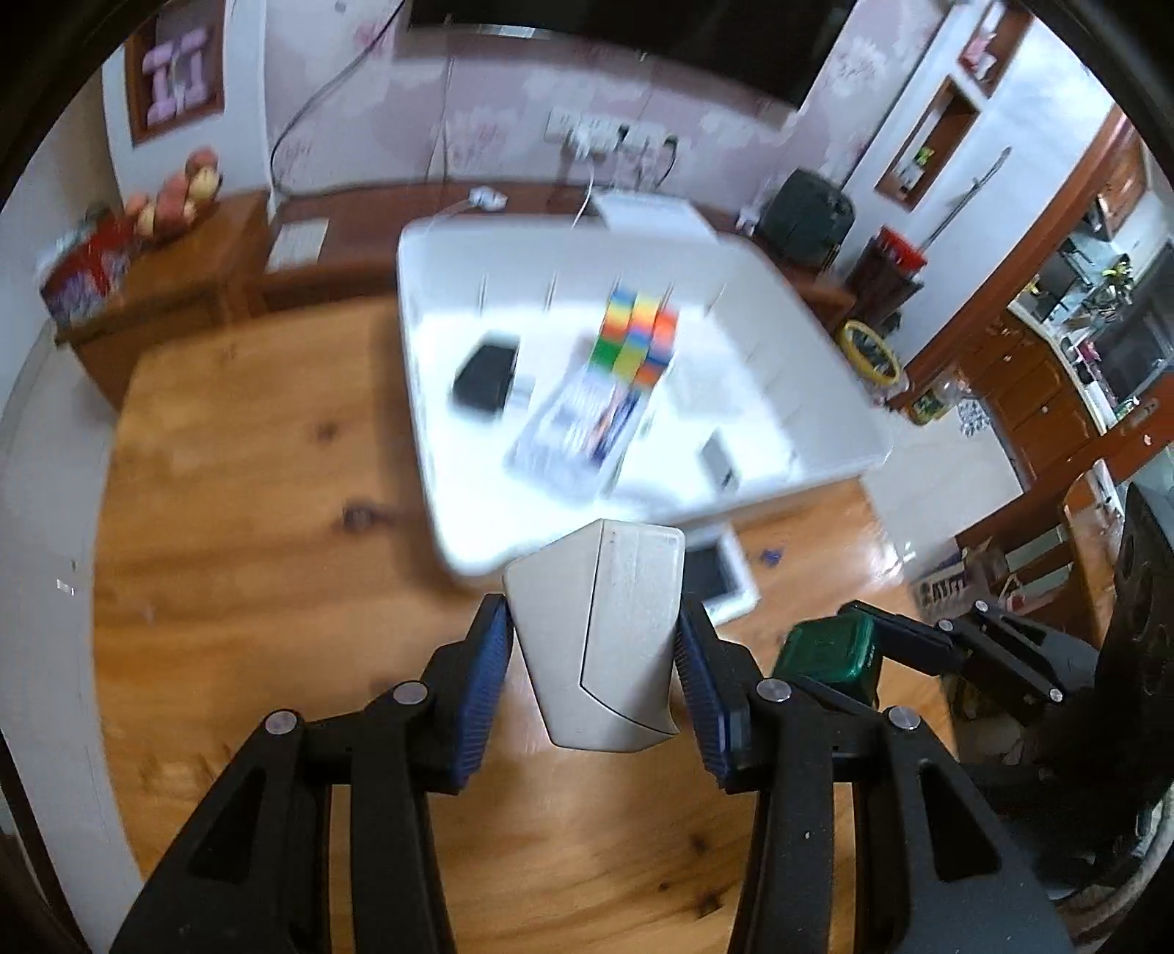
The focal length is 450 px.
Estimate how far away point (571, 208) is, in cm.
98.0
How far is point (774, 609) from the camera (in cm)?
28.5
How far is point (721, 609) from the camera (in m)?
0.249
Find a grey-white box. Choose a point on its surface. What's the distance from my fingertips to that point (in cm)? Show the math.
Where the fingertips would meet: at (586, 608), depth: about 13.1 cm
Grey-white box: at (597, 635), depth: about 10.5 cm
Ahead = object depth - fingertip depth = 10.5 - 13.1 = -2.6 cm
Right of the fingertips: about 0.3 cm
Down from the fingertips: about 0.0 cm
Distance = sqrt(ahead^2 + right^2 + down^2) = sqrt((-2.6)^2 + 0.3^2 + 0.0^2) = 2.6 cm
